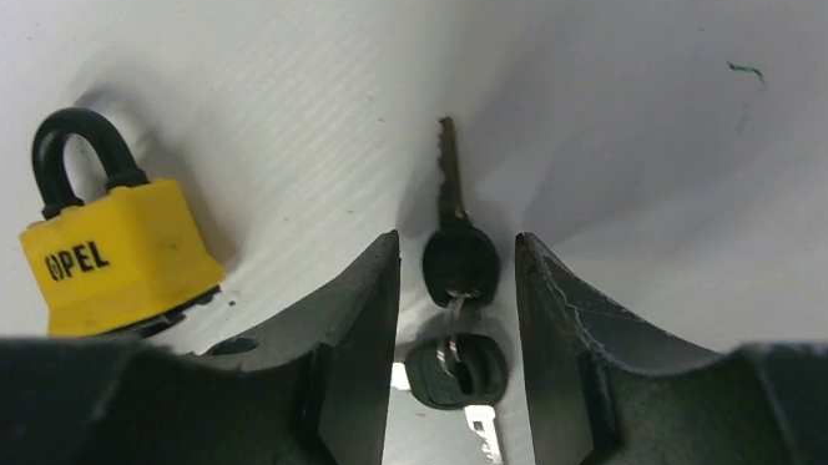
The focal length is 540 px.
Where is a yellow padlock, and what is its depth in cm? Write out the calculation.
Location: (125, 268)
Edges: (29, 262), (177, 185)
Span in the image = √((177 − 29)² + (262 − 185)²) = 167 px
Physical span ≈ 4.5 cm
Distance = focal length × physical span ÷ span in the image = 540 × 4.5 ÷ 167 = 14.6 cm
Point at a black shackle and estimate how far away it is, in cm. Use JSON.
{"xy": [74, 121], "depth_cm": 14.8}
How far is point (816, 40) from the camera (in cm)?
13.0
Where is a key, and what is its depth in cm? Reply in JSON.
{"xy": [459, 258], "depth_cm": 15.3}
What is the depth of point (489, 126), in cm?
14.6
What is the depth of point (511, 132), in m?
0.15
